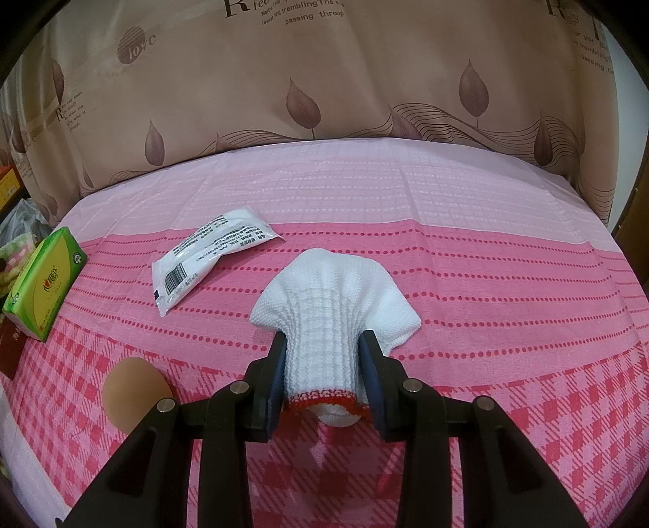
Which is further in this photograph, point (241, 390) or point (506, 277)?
point (506, 277)

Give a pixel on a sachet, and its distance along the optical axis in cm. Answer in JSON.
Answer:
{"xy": [211, 256], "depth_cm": 16.9}

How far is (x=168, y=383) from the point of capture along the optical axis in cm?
12.2

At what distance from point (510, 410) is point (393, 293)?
9.6 cm

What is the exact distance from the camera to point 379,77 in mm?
253

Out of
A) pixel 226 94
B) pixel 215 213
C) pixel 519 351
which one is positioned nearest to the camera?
pixel 519 351

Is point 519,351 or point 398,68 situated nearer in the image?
point 519,351

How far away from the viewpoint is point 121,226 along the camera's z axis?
26.1 centimetres

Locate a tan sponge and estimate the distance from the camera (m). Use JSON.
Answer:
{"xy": [132, 390], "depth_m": 0.091}

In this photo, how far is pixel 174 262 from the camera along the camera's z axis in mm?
170

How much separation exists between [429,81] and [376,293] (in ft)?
1.095

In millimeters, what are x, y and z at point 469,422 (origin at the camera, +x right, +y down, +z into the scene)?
(48, 48, 61)

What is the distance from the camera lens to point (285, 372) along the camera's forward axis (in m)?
0.094

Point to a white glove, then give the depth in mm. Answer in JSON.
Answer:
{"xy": [332, 301], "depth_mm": 109}

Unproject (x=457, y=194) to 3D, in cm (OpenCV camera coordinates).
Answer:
(13.9, -8.3, 22.1)

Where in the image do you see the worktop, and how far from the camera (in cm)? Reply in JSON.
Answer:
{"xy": [506, 284], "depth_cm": 14.4}

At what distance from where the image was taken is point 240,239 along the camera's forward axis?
0.179m

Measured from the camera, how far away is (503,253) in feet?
0.540

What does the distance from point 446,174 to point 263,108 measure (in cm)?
27.3

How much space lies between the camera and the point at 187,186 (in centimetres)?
30.1

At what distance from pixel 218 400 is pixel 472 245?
196mm
